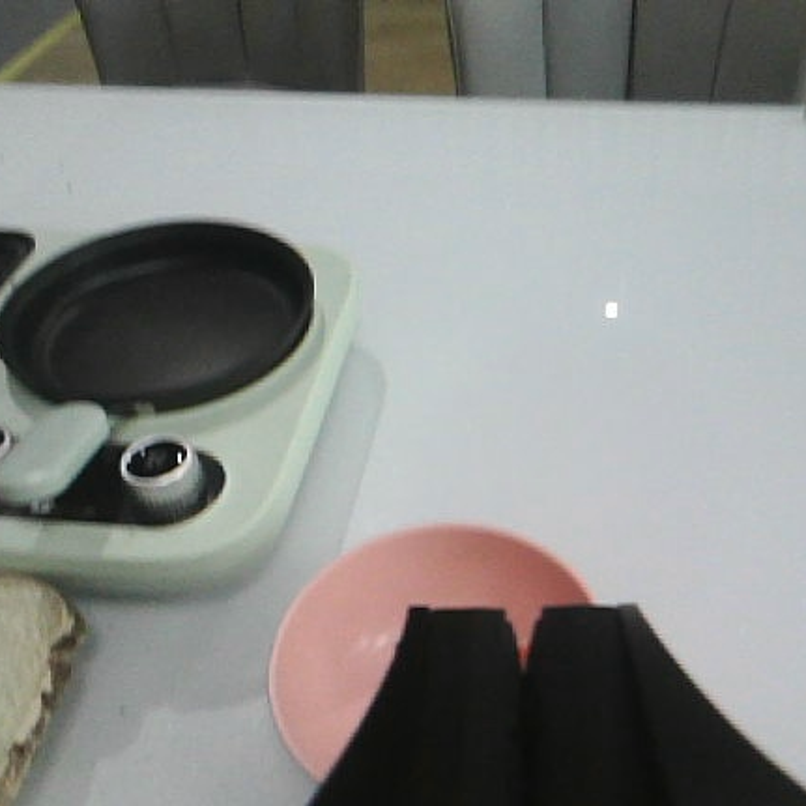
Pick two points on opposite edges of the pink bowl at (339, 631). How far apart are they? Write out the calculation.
Physical size ≈ 12.6 cm
Opposite edges: (271, 704), (531, 545)
Apparent size = √((531 - 271)² + (704 - 545)²) = 305 px
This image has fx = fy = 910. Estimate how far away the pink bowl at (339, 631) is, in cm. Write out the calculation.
Depth = focal length × physical size / apparent size = 910 × 12.6 / 305 = 37.6 cm
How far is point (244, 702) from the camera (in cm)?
41.4
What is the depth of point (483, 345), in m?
0.598
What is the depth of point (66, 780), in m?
0.389
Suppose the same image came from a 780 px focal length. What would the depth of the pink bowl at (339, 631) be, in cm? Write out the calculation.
Depth = focal length × physical size / apparent size = 780 × 12.6 / 305 = 32.2 cm
